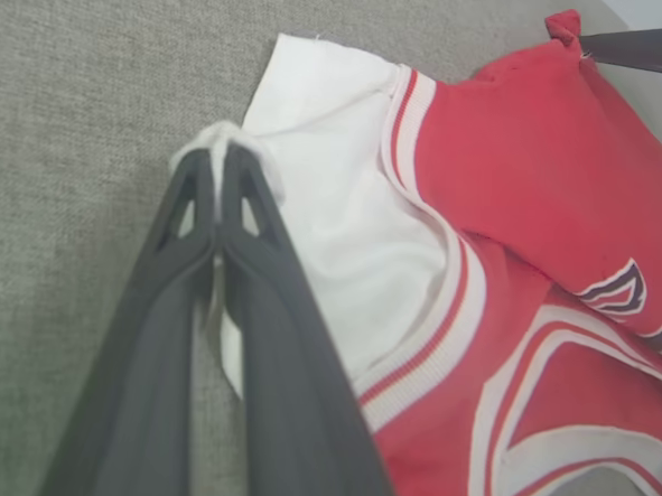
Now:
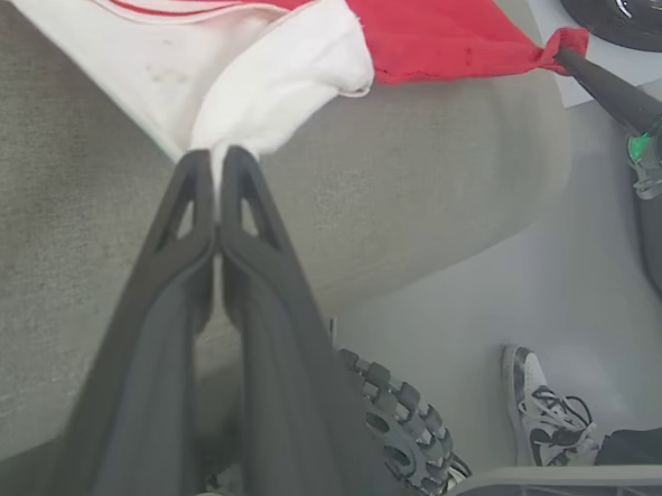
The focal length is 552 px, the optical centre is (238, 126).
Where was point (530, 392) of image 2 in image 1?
out of view
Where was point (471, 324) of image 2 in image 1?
out of view
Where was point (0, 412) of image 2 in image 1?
out of view
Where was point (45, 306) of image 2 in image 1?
out of view
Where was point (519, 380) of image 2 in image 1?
out of view
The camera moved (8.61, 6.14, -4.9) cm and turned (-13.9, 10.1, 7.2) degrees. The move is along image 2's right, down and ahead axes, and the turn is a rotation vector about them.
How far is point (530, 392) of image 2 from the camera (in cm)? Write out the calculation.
Same point in image 1: out of view, so can't triangulate
Depth ≈ 100.2 cm
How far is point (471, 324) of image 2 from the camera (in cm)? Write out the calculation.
Same point in image 1: out of view, so can't triangulate
Depth ≈ 106.4 cm
